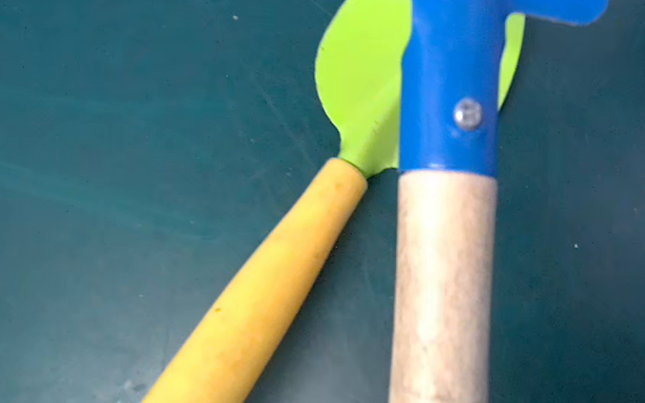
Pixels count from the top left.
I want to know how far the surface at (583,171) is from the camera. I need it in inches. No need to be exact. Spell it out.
Seven inches
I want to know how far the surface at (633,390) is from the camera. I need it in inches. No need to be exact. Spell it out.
Six inches
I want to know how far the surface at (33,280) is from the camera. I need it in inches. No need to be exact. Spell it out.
Nine inches
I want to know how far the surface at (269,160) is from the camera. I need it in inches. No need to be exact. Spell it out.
Eight inches
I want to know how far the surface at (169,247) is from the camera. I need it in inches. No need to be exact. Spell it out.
Eight inches
